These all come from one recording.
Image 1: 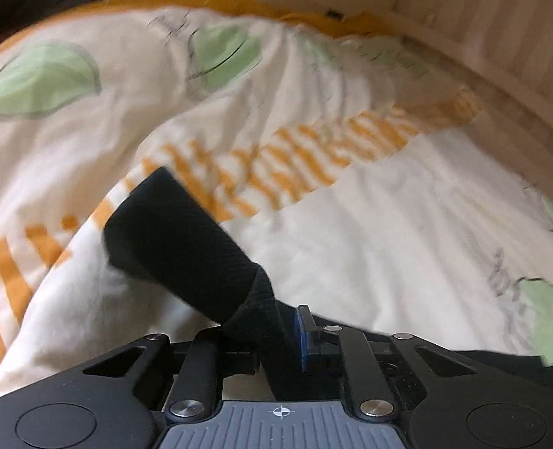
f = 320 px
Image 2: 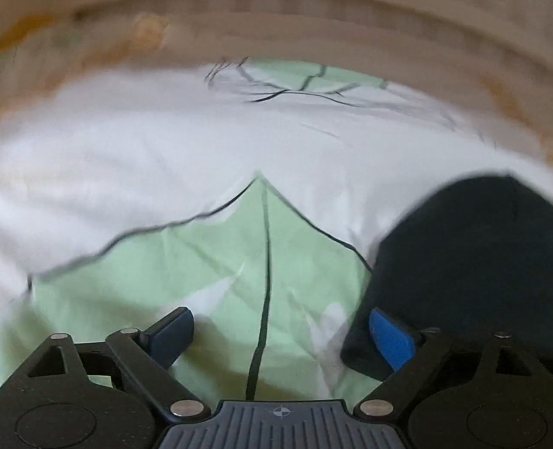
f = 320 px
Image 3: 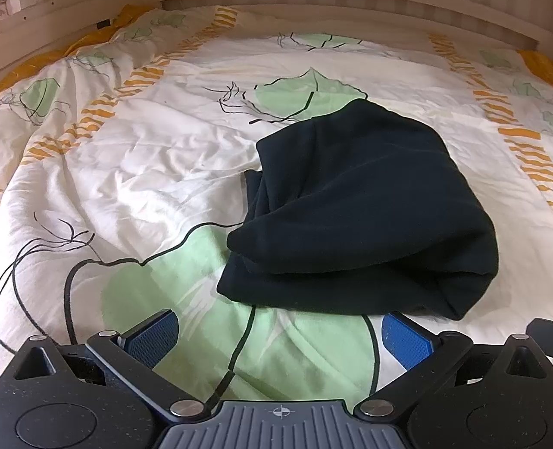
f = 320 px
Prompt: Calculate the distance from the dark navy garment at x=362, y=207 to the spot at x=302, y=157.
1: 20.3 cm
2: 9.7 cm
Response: 2

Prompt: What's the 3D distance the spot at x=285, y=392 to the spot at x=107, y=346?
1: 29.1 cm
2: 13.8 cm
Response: 2

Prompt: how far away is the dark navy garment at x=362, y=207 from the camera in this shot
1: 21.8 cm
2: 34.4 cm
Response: 1

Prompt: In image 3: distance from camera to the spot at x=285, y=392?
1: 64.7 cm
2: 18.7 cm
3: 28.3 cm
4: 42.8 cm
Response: 2

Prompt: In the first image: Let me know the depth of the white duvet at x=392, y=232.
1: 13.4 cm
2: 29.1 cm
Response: 2

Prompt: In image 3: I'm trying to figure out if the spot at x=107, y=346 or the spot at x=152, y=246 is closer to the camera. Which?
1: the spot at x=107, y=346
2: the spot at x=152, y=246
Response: 1

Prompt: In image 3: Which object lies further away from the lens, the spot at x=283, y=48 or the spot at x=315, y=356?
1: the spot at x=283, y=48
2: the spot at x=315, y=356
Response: 1

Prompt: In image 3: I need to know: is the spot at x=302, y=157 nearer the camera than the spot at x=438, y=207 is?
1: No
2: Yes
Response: 1

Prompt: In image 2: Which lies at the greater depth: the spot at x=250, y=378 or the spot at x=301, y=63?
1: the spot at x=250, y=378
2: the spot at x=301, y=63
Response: 2

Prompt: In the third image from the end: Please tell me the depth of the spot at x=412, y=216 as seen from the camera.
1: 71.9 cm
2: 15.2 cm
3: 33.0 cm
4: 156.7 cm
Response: 3

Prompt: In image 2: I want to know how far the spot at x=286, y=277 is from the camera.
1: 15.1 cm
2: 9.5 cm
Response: 1

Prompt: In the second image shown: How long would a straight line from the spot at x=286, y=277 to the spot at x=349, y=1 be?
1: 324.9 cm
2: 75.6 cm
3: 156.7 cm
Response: 2

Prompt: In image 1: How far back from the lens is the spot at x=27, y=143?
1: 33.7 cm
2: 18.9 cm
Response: 2

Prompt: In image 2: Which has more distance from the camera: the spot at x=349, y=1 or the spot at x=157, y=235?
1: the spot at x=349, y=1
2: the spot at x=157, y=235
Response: 1

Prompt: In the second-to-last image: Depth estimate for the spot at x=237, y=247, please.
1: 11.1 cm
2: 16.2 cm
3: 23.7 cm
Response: 2

